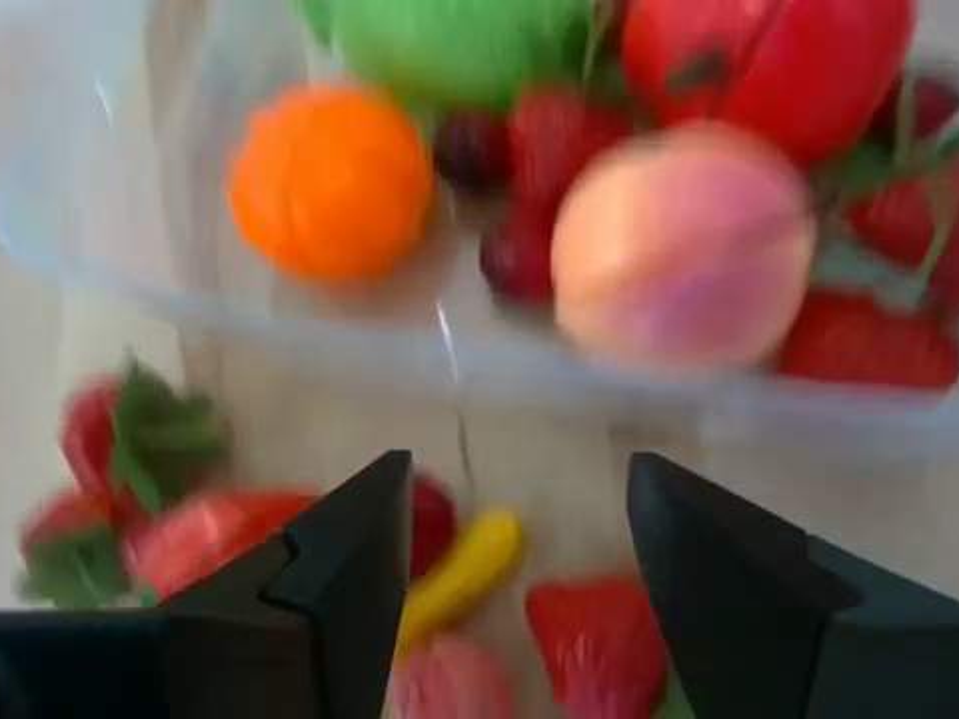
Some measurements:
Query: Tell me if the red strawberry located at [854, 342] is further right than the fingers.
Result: yep
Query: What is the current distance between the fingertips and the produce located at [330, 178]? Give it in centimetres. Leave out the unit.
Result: 8.6
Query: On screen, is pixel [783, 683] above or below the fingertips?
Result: below
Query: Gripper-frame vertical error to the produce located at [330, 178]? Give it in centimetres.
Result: 4.5 up
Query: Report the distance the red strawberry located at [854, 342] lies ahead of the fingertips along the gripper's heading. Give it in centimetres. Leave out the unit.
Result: 3.0
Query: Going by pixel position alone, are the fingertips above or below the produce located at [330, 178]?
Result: below
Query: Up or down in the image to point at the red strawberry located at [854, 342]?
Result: up
